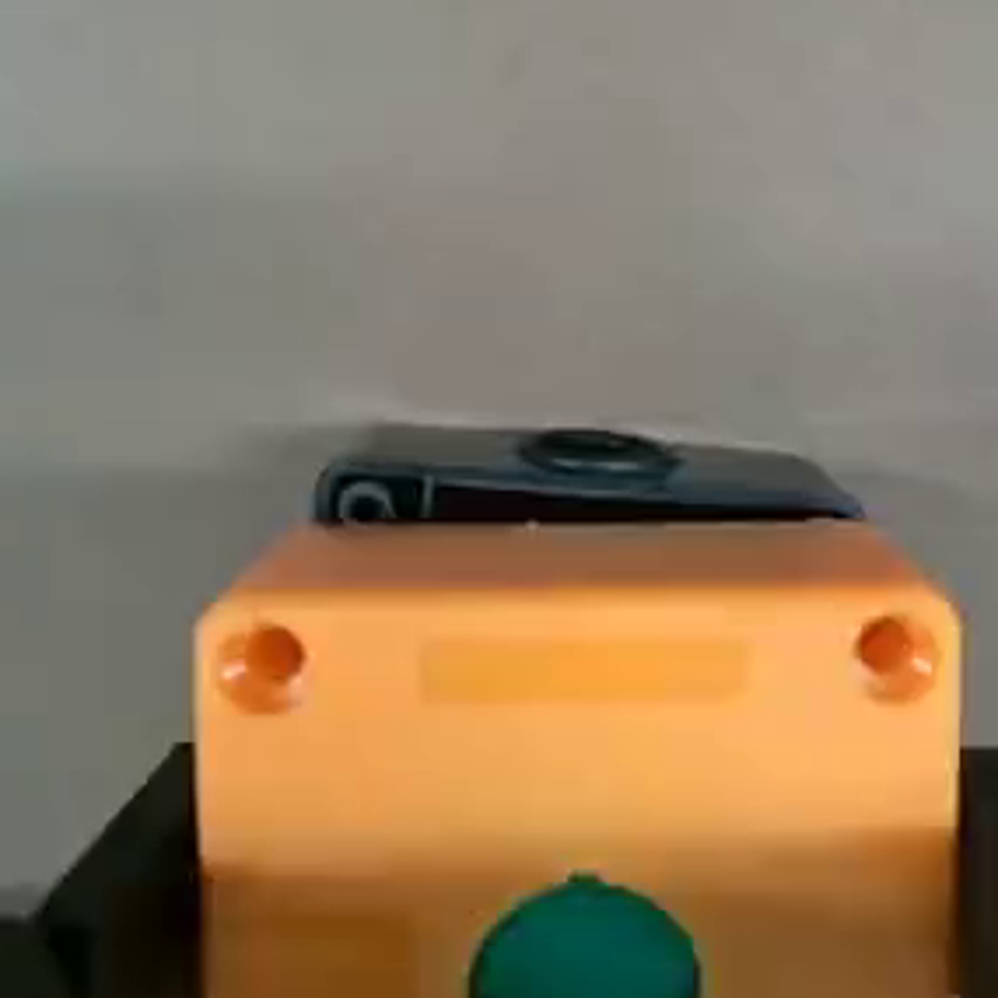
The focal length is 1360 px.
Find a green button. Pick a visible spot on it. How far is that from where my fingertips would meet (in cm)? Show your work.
Where the fingertips would meet: at (599, 782), depth ≈ 15.6 cm
Green button: at (583, 978), depth ≈ 12.6 cm
Forward = object depth − fingertip depth = 12.6 − 15.6 = -3.0 cm
Right of the fingertips ≈ 0.0 cm
Down from the fingertips ≈ 0.9 cm
Total distance = √(forward² + right² + down²) = √((-3.0)² + 0.0² + 0.9²) = 3.1 cm
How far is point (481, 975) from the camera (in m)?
0.126
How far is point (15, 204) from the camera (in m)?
0.191
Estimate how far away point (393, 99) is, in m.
0.193
